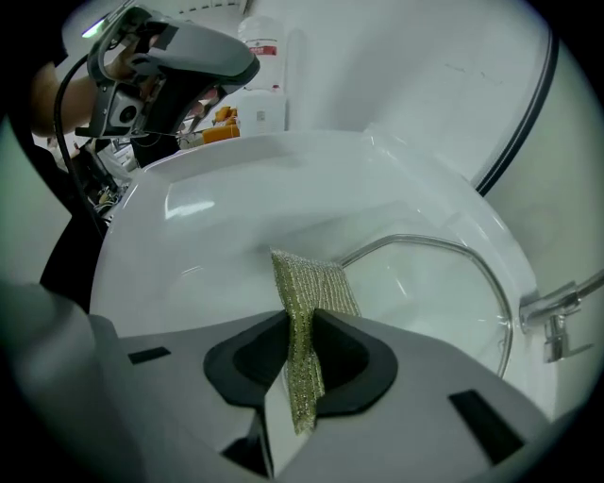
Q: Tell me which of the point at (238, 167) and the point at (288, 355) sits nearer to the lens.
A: point at (288, 355)
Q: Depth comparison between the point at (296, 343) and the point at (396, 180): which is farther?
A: point at (396, 180)
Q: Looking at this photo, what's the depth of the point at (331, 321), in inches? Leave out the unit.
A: 3.3
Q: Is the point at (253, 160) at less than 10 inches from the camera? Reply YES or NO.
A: YES.
